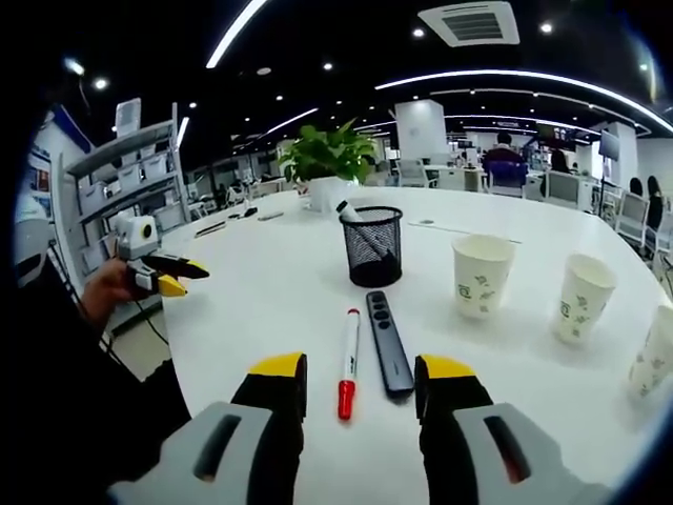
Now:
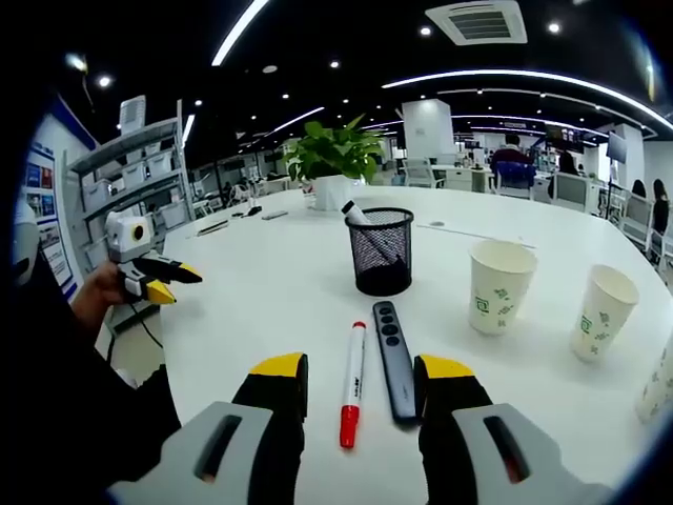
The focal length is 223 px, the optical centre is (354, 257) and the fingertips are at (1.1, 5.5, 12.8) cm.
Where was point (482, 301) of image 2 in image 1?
[464, 288]
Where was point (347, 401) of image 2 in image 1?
[344, 377]
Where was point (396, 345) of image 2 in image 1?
[388, 328]
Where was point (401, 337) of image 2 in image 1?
[391, 321]
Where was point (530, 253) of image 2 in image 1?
[512, 245]
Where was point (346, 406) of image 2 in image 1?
[343, 381]
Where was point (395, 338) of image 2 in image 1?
[387, 322]
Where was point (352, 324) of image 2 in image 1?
[347, 311]
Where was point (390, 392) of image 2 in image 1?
[383, 369]
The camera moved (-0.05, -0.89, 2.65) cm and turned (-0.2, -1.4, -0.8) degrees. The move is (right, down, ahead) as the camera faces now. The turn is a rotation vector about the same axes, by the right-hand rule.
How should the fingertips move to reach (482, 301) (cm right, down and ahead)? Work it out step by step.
Same point in image 1: (464, 288)
Lens distortion: too large to triangulate
Depth ≈ 18.3 cm
Right of the camera ≈ 12.0 cm
Down from the camera ≈ 4.2 cm
From the fingertips = (right, down, depth) − fingertips = (12.0, 4.2, 18.3) − (1.1, 5.5, 12.8) = (10.9, -1.3, 5.5) cm
Would the fingertips close on that exact spot? no
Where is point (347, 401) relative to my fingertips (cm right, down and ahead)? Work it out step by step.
Same point in image 1: (344, 377)
Lens distortion: too large to triangulate
Depth ≈ 14.2 cm
Right of the camera ≈ -0.6 cm
Down from the camera ≈ 10.8 cm
From the fingertips = (right, down, depth) − fingertips = (-0.6, 10.8, 14.2) − (1.1, 5.5, 12.8) = (-1.7, 5.3, 1.4) cm
Would the fingertips close on that exact spot? no
